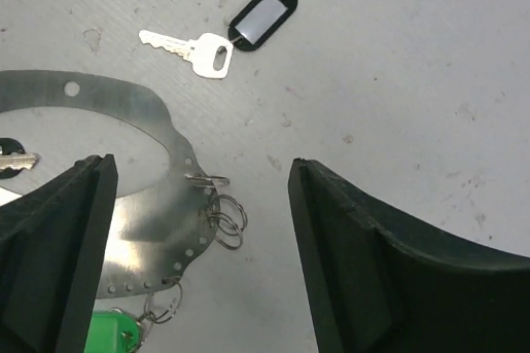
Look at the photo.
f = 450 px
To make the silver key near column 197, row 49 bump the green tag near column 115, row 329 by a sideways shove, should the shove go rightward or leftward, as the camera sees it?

leftward

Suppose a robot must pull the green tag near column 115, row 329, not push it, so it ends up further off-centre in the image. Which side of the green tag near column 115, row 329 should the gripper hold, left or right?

left

